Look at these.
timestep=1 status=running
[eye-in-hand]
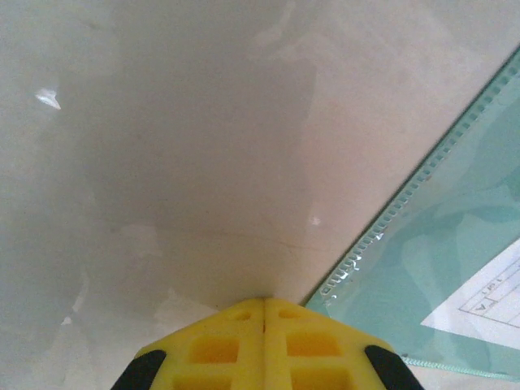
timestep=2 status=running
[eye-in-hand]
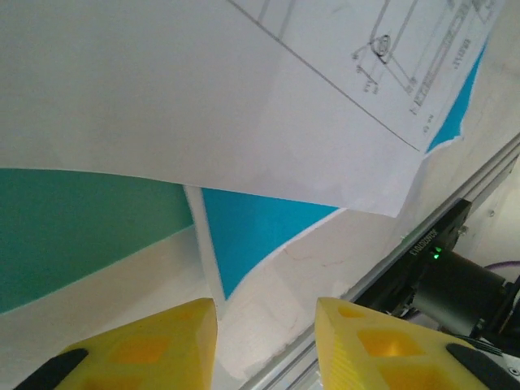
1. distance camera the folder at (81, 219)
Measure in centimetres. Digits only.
7.5
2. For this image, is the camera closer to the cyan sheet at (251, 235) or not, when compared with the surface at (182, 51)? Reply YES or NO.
NO
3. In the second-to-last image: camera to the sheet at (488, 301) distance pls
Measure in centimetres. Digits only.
11.3
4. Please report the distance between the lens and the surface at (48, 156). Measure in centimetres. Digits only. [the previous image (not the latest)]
5.7
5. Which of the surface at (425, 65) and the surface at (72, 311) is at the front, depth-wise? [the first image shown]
surface at (425, 65)
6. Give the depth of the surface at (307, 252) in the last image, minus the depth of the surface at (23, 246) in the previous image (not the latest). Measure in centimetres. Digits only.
8.9
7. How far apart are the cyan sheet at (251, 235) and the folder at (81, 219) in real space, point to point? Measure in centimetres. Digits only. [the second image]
5.8
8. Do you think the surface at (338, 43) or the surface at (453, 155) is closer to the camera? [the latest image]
surface at (338, 43)
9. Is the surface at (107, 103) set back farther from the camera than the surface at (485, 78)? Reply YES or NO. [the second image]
NO
